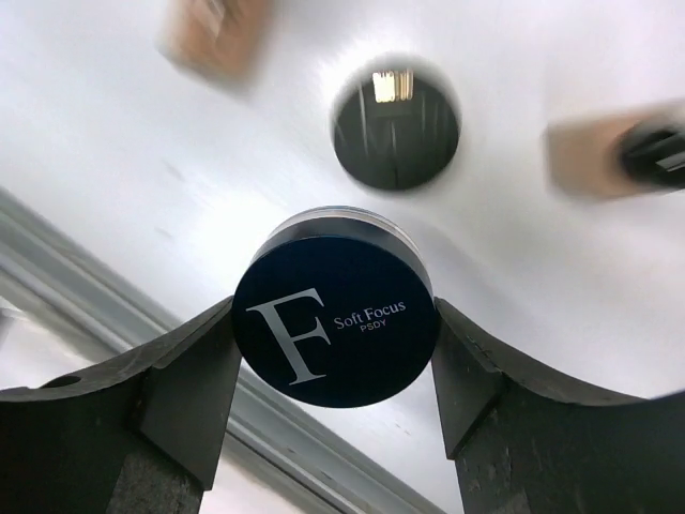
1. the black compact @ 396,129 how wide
It's about 5.5 cm across.
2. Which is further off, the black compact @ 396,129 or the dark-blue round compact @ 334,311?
The black compact is the more distant one.
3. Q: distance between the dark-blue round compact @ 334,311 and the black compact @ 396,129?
~10.3 cm
